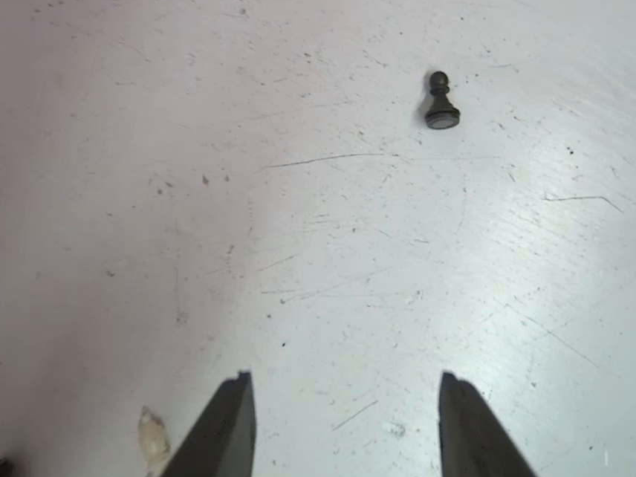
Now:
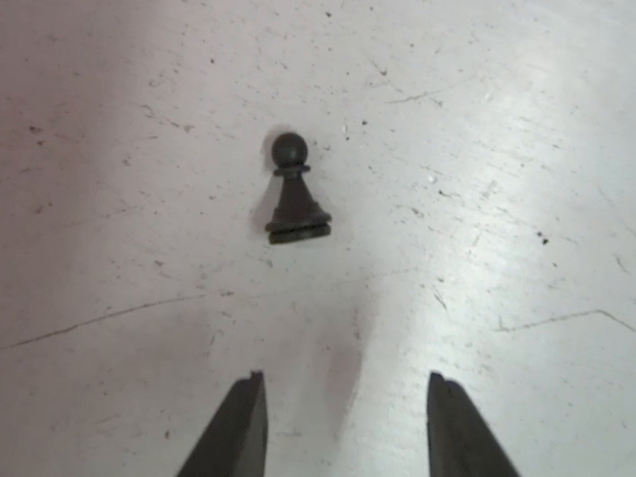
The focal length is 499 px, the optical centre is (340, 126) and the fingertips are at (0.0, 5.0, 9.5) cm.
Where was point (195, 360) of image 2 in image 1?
[374, 189]
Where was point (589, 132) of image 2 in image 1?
[596, 99]
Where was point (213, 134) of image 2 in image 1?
[397, 70]
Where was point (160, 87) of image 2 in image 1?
[373, 43]
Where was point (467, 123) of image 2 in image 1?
[530, 84]
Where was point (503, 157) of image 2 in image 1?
[549, 104]
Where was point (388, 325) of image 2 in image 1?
[481, 187]
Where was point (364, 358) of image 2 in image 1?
[467, 204]
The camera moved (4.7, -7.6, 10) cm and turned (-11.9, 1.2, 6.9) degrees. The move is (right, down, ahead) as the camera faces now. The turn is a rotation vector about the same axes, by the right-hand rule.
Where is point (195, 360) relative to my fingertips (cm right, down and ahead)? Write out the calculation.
Same point in image 1: (374, 189)
Lens distortion: small
Corrected for the turn = (374, 189) rotated by (11.9, -1.2, -6.9) degrees = (364, 81)
Parallax in y = 81 - 360 = -279 px
Pixels from centre = 81 - 126 = -45 px
Depth = (focal length * move down - pixels from centre * move ahead) / parallax = (499 * (-7.6) - (-45) * 10) / (-279) = (-3792.4 - (-450)) / (-279) = -3342.4 / (-279) = 12.0 cm
Right of the camera: about -3.5 cm
Down from the camera: about 5.3 cm
From the fingertips = (right, down, depth) - fingertips = (-3.5, 5.3, 12.0) - (0.0, 5.0, 9.5) = (-3.5, 0.3, 2.5) cm
Would the fingertips close on that exact spot? no
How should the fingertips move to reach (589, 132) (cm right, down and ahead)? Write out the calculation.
Same point in image 1: (596, 99)
Lens distortion: small
Corrected for the turn = (596, 99) rotated by (11.9, -1.2, -6.9) degrees = (581, -38)
Parallax in y = -38 - 132 = -170 px
Pixels from centre = -38 - 126 = -164 px
Depth = (focal length * move down - pixels from centre * move ahead) / parallax = (499 * (-7.6) - (-164) * 10) / (-170) = (-3792.4 - (-1640)) / (-170) = -2152.4 / (-170) = 12.7 cm
Right of the camera = (x - centre x) * depth / focal length = (589 - 340) * 12.7 / 499 = 6.3 cm
Down from the camera = (y - centre y) * depth / focal length = (132 - 126) * 12.7 / 499 = 0.2 cm
From the fingertips = (right, down, depth) - fingertips = (6.3, 0.2, 12.7) - (0.0, 5.0, 9.5) = (6.3, -4.8, 3.2) cm
Would the fingertips close on that exact spot? no
